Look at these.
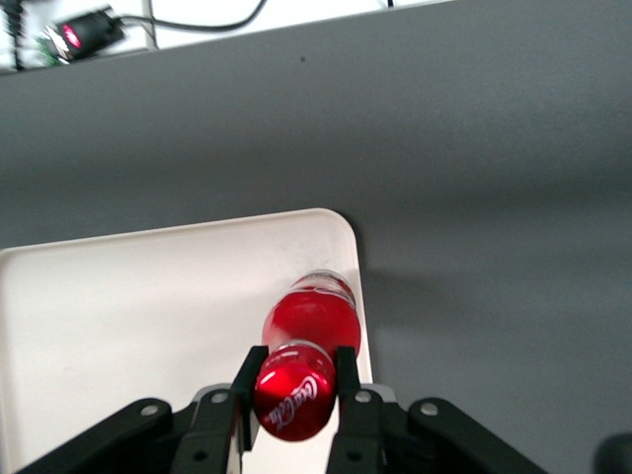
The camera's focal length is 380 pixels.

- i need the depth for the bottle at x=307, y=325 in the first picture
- 16.7 cm.
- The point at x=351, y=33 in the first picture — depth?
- 35.0 cm.
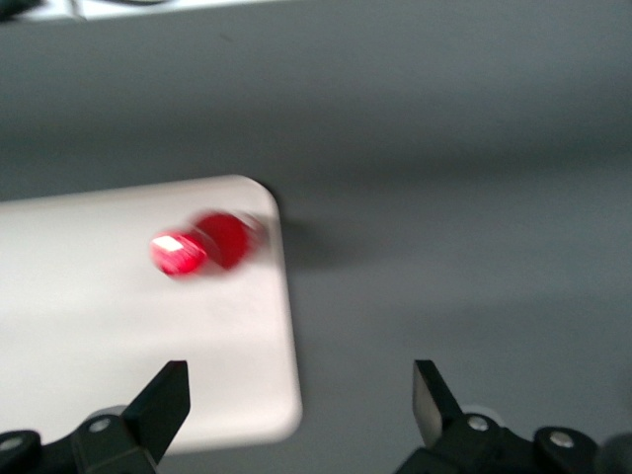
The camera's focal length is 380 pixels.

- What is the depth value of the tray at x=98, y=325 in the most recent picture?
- 38.7 cm.
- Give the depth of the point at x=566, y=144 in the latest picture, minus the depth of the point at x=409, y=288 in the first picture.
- 5.4 cm.
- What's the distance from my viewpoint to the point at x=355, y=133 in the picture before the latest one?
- 34.9 cm.
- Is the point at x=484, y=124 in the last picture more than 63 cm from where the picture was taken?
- No.
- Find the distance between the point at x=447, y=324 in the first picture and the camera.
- 34.3 cm.
